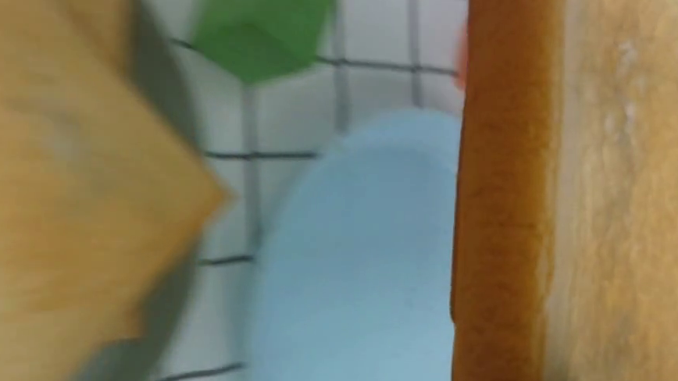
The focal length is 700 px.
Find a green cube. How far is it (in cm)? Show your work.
Location: (258, 31)
Endpoints: (194, 34), (321, 34)
Span in the image = 321 − 194 = 127 px
True span ≈ 4.4 cm
Depth = focal length × true span / span in the image = 700 × 4.4 / 127 = 24.3 cm
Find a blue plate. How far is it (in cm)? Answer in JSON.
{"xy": [349, 324], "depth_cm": 30.4}
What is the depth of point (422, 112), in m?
0.308
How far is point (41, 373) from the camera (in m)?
0.169
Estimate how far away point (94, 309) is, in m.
0.178
